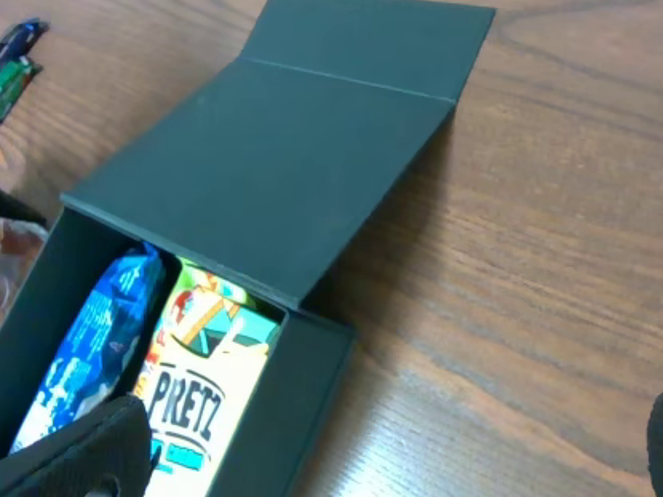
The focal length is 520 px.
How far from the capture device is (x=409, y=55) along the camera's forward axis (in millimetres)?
372

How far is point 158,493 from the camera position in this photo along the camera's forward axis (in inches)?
11.54

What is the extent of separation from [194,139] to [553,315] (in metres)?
0.263

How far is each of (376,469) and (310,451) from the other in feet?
0.144

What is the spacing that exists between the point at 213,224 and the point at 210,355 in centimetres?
7.5

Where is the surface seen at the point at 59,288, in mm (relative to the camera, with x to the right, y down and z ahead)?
(-181, 27, 370)

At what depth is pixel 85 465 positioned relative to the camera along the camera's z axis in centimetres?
8.0

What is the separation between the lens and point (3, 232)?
0.471 metres

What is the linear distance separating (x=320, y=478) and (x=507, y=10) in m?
0.333

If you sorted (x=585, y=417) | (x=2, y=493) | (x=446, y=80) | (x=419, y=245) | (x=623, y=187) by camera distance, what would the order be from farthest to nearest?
(x=446, y=80) > (x=419, y=245) > (x=623, y=187) > (x=585, y=417) > (x=2, y=493)

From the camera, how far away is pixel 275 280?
273 millimetres

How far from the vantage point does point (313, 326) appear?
11.02 inches

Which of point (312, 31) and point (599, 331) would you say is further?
point (312, 31)

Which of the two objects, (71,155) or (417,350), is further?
(71,155)

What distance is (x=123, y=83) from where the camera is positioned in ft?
1.646

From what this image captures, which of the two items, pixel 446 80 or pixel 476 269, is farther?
pixel 446 80

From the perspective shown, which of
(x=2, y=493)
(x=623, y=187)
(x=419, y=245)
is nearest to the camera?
(x=2, y=493)

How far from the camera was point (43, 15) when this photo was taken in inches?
23.38

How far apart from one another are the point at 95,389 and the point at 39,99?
1.089 feet

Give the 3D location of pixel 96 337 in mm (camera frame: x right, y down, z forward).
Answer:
(-156, 60, 368)

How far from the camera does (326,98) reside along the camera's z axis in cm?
37.8

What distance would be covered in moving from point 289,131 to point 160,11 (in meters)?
0.248

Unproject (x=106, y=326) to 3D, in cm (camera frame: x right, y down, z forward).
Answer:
(-15.0, 5.3, 36.8)
